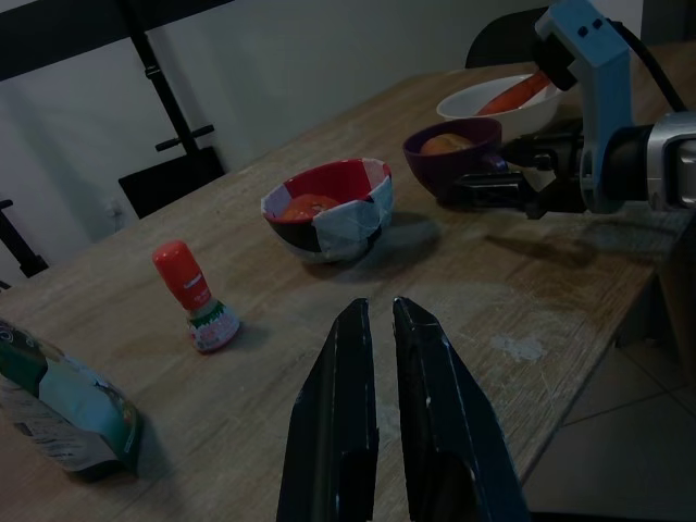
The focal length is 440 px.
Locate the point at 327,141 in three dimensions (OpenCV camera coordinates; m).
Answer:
(-0.047, -0.206, 0.799)

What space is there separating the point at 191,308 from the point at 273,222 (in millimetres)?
100

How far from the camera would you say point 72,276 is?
593 mm

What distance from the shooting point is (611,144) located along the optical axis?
0.292m

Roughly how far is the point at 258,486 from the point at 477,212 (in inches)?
12.28

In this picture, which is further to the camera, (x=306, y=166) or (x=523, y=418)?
(x=306, y=166)

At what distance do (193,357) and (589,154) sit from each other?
0.338 meters

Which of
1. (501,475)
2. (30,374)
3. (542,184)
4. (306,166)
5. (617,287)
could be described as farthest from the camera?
(306,166)

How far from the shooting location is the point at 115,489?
10.67 inches

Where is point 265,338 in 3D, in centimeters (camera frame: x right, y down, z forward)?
(-7.2, 6.9, 35.7)

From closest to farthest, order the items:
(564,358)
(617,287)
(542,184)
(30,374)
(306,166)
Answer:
1. (30,374)
2. (564,358)
3. (617,287)
4. (542,184)
5. (306,166)

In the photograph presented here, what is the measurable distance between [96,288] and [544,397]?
520 mm

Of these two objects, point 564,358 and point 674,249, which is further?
point 674,249

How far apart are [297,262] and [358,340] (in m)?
0.367

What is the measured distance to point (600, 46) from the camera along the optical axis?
27.6cm

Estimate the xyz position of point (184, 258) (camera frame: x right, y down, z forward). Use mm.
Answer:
(-128, 3, 331)

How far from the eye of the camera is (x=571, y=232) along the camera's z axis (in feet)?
1.198

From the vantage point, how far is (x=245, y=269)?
0.469 m

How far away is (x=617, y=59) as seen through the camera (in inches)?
10.89

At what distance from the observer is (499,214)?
0.421 m

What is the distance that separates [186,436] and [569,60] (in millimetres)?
354

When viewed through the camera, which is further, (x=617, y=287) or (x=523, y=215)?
(x=523, y=215)

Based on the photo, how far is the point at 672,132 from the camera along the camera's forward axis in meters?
0.265
